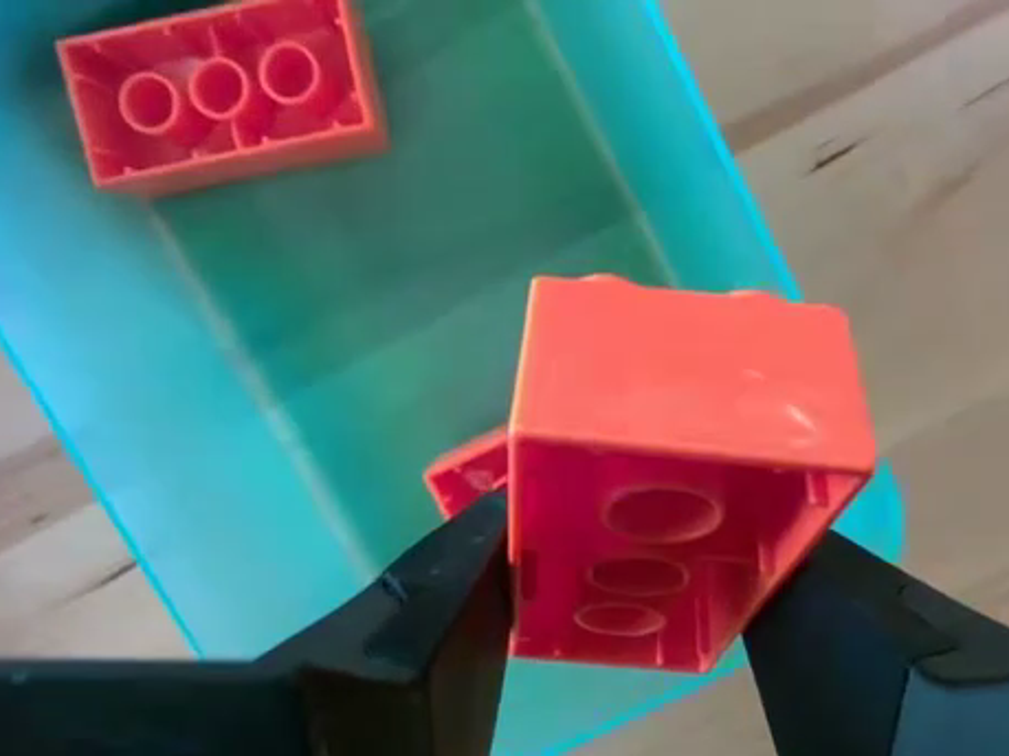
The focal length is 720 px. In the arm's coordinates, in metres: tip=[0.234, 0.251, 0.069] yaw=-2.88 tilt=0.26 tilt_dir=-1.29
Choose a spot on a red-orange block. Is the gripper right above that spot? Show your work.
Red-orange block: pixel (680, 475)
Spot straight below the gripper: (628, 526)
Error right in the image ≈ 0.001 m
Error up in the image ≈ 0.016 m
Image right, in the arm's axes = (cos(yaw), sin(yaw)) = (cos(-2.88), sin(-2.88)) = (-0.966, -0.259)
Image up, in the arm's axes = (-sin(yaw), cos(yaw)) = (0.259, -0.966)
Move = error right × image right + error up × image up = 0.001 × (-0.966, -0.259) + 0.016 × (0.259, -0.966) = (0.003, -0.016) m
Goal = tip + move = (0.234, 0.251) + (0.003, -0.016) = (0.237, 0.235) m
Distance to move = √(0.003² + (-0.016)²) = 0.016 m
Lined up (within 0.02 m)? 0.016 < 0.02, so yes
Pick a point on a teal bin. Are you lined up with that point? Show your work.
Teal bin: pixel (405, 262)
Spot straight below the gripper: (628, 526)
Error right in the image ≈ -0.051 m
Error up in the image ≈ 0.049 m
Image right, in the arm's axes = (cos(yaw), sin(yaw)) = (cos(-2.88), sin(-2.88)) = (-0.966, -0.259)
Image up, in the arm's axes = (-sin(yaw), cos(yaw)) = (0.259, -0.966)
Move = error right × image right + error up × image up = -0.051 × (-0.966, -0.259) + 0.049 × (0.259, -0.966) = (0.062, -0.034) m
Goal = tip + move = (0.234, 0.251) + (0.062, -0.034) = (0.296, 0.217) m
Distance to move = √(0.062² + (-0.034)²) = 0.071 m
Lined up (within 0.02 m)? 0.071 ≥ 0.02, so no
